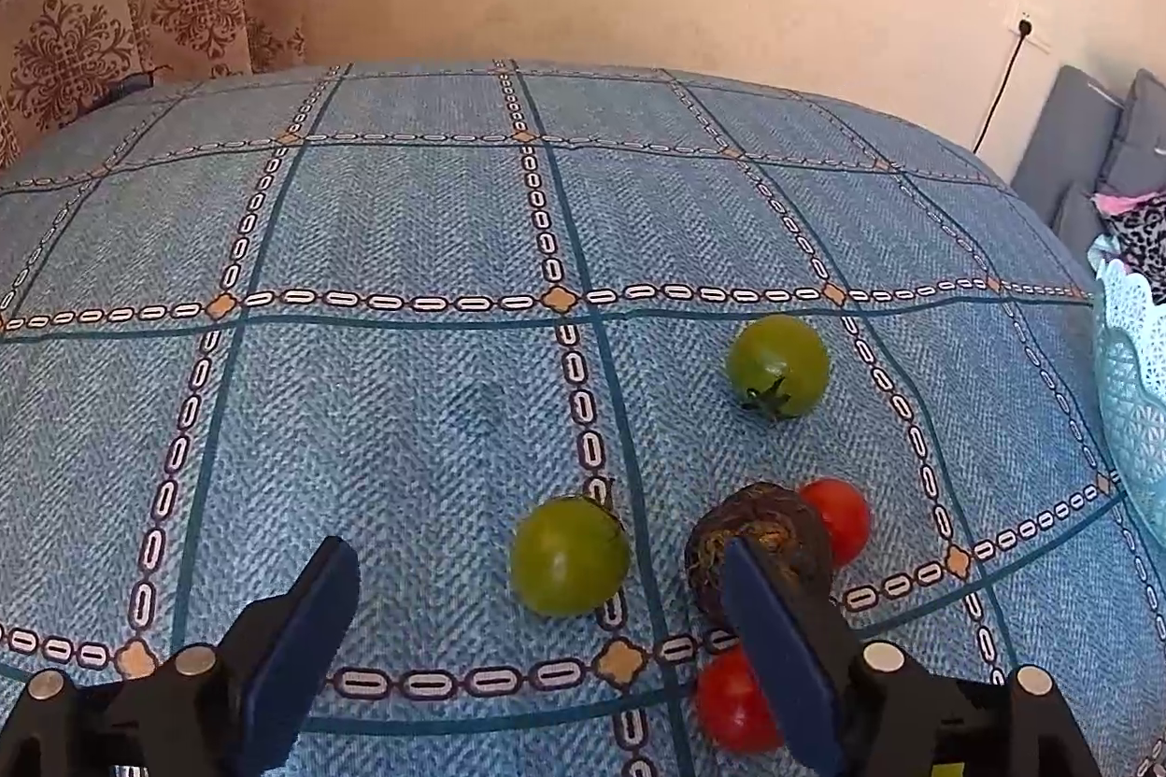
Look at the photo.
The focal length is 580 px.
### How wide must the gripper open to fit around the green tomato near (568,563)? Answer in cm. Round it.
Around 3 cm across.

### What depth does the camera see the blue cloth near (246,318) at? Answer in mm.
Roughly 184 mm.

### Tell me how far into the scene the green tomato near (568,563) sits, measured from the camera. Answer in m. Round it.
The depth is 0.13 m.

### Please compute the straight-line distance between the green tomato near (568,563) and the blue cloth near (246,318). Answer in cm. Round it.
14 cm or so.

